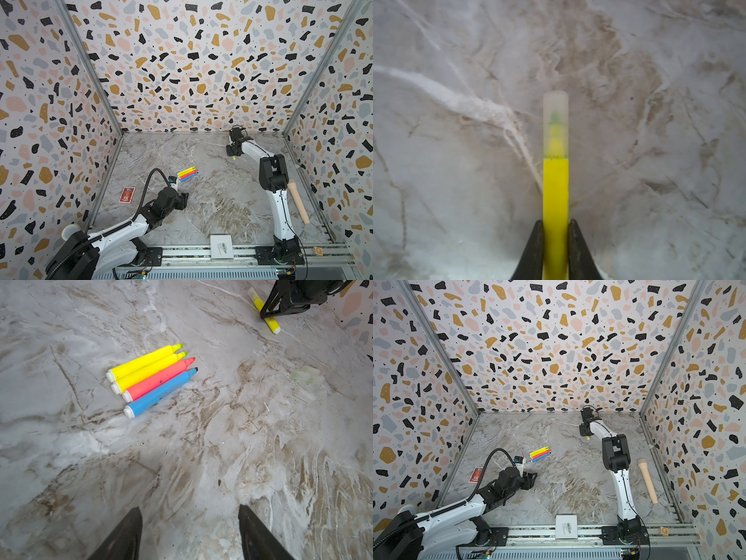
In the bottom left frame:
When point column 355, row 388 and the grey marble-patterned tabletop at column 212, row 464 are compared by distance to the camera, the closer is the grey marble-patterned tabletop at column 212, row 464.
Depth-wise, of point column 25, row 469 and point column 191, row 391, the nearer is point column 25, row 469.
Point column 169, row 464 is at a depth of 0.177 m.
Seen from the camera, point column 6, row 447 lies at a depth of 0.146 m.
The picture puts point column 54, row 390 at a depth of 0.179 m.
Point column 215, row 310 sits 0.334 m from the camera.
